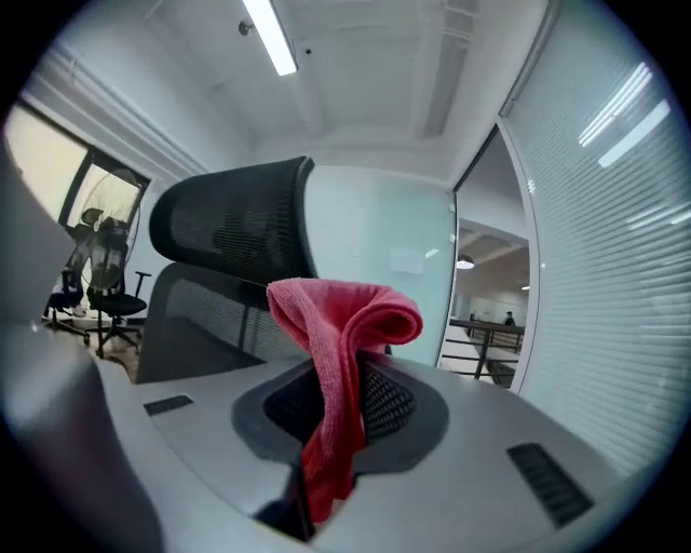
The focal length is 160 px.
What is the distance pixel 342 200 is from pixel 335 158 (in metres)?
0.77

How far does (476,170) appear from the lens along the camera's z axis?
104.3 cm

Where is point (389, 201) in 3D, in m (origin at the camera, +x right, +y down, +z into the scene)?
(0.431, -0.719, 1.538)

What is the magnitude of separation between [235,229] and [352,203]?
5.217 ft

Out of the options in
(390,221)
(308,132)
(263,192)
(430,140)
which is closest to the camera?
(263,192)

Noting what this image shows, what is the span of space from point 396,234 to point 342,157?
51.76 inches

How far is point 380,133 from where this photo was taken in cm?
184.3

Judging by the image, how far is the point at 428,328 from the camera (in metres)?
1.30

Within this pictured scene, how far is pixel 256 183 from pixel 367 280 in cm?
133.1

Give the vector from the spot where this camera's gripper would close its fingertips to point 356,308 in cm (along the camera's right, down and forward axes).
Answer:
(1.4, -2.8, 0.5)

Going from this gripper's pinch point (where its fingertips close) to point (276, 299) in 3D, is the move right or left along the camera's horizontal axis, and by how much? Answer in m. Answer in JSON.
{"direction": "left", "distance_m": 0.040}

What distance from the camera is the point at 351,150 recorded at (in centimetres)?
186.0

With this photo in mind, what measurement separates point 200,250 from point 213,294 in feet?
0.24

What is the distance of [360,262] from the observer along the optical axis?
1.50 meters

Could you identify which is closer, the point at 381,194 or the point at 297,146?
the point at 381,194

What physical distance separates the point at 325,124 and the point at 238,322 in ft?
9.22

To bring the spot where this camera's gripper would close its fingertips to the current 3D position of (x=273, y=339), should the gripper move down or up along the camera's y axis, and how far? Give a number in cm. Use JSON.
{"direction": "down", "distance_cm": 3.4}

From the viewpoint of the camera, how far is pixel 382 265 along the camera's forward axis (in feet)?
4.78

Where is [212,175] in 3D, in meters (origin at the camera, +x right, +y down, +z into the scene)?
(-0.217, -0.157, 0.195)

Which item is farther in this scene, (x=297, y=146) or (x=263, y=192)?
(x=297, y=146)

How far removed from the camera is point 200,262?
0.689 ft

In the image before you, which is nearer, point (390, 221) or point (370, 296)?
point (370, 296)

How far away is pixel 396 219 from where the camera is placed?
1493 mm

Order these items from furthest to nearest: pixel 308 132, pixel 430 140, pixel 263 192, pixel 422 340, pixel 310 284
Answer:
1. pixel 308 132
2. pixel 430 140
3. pixel 422 340
4. pixel 263 192
5. pixel 310 284

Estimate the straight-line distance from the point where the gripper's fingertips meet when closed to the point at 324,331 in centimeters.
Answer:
2.1

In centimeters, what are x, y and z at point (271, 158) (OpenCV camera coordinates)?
(-115.1, -176.0, 207.1)

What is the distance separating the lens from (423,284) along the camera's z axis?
1367mm
